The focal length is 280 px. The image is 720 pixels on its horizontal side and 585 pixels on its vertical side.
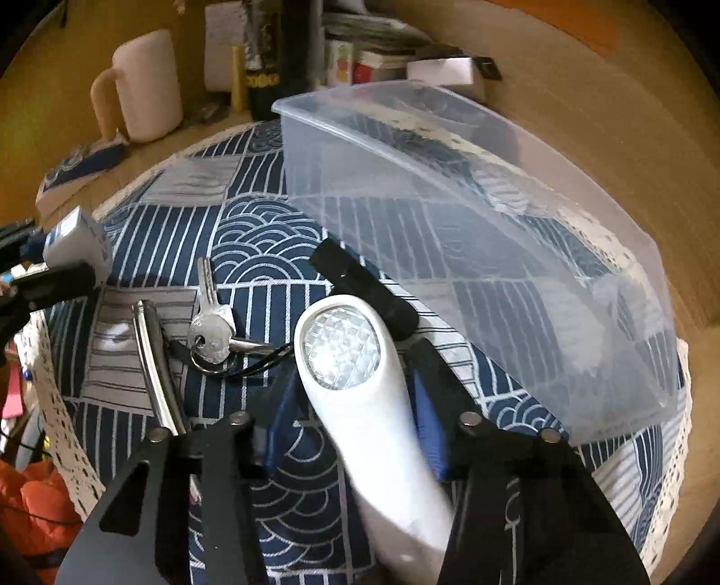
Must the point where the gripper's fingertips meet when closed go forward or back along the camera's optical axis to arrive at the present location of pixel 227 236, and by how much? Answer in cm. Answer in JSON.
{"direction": "forward", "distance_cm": 2.6}

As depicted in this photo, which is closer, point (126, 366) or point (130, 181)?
point (126, 366)

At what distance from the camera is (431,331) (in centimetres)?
13.6

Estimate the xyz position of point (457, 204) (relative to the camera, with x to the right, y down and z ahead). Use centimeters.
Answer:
(3.6, -3.3, 8.9)

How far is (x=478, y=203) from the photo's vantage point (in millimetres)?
84

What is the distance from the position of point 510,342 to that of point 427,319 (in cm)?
4.4

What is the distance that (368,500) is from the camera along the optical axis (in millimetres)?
78

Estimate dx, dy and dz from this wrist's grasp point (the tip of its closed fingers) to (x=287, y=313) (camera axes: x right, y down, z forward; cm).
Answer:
(-3.4, -2.9, 0.4)

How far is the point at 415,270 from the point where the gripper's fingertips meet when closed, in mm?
58

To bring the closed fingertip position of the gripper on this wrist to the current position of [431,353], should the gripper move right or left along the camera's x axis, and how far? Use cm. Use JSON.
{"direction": "right", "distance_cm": 3.2}

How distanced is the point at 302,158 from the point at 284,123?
0.87 inches

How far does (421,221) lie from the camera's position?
107mm

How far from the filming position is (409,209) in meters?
0.108

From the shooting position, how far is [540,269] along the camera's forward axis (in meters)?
0.079

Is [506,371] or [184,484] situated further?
[506,371]

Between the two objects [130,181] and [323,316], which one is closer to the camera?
[323,316]

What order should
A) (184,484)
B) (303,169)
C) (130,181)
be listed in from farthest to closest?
(130,181)
(303,169)
(184,484)

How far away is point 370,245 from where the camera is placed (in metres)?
0.143

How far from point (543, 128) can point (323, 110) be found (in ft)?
0.822

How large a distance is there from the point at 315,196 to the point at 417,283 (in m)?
0.074

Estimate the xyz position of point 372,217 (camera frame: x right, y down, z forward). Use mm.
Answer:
(9, -38, 127)

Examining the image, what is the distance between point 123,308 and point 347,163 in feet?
0.483

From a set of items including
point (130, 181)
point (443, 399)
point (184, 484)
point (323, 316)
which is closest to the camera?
point (184, 484)

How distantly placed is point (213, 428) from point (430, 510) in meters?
0.075

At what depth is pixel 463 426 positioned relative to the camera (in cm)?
7.2

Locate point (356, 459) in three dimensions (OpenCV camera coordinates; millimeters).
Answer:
(1, 56, 86)

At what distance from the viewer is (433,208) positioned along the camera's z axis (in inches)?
3.85
